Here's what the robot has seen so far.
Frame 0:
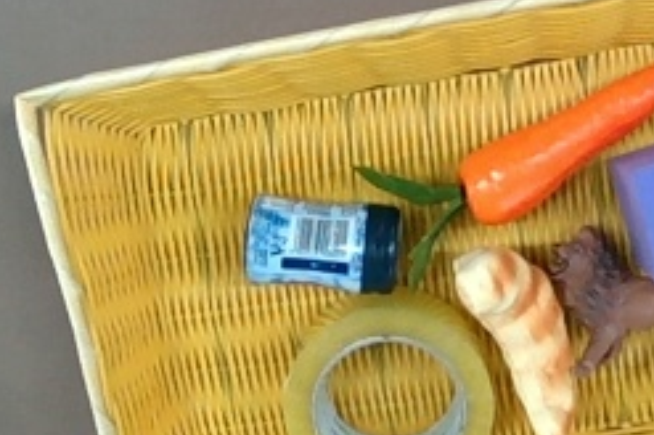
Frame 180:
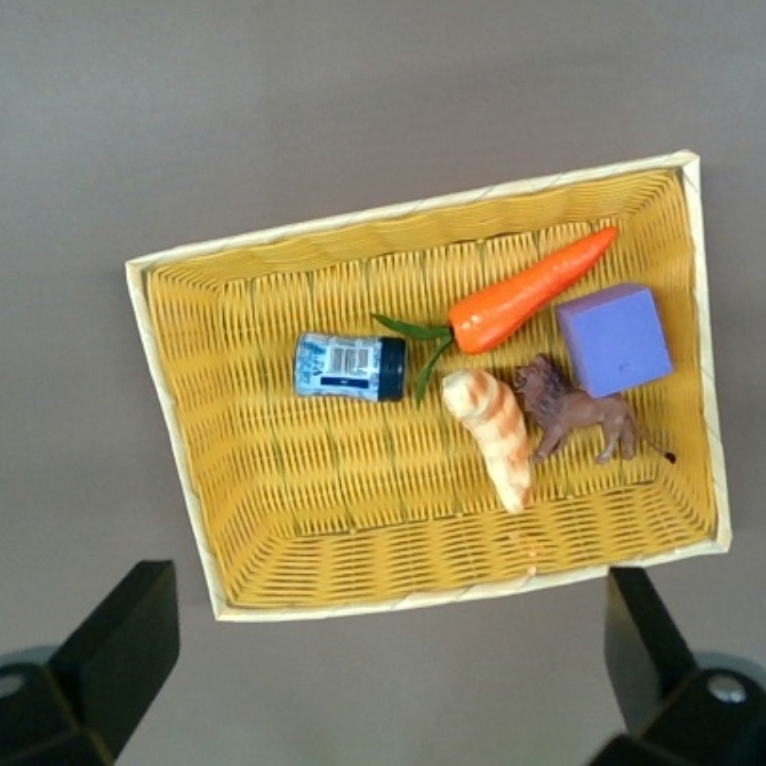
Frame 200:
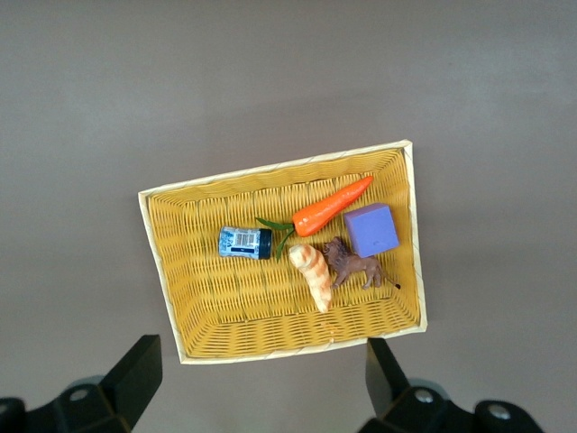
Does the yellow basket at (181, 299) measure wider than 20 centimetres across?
yes
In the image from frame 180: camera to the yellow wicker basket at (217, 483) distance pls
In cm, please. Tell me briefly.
Close to 55.0 centimetres.
